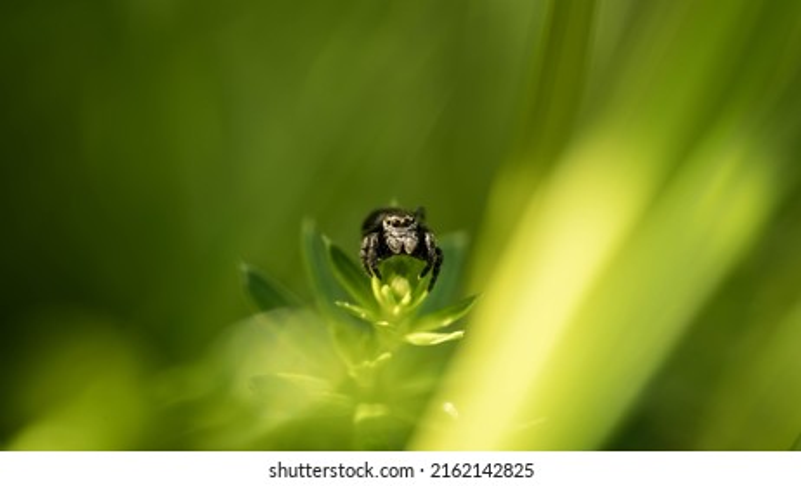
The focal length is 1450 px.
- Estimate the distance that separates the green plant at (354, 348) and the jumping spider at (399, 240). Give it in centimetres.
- 0.7 centimetres
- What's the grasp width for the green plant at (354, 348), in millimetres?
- 17 millimetres
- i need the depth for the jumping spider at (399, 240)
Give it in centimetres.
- 8.8 centimetres
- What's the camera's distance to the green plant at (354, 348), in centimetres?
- 8.7 centimetres
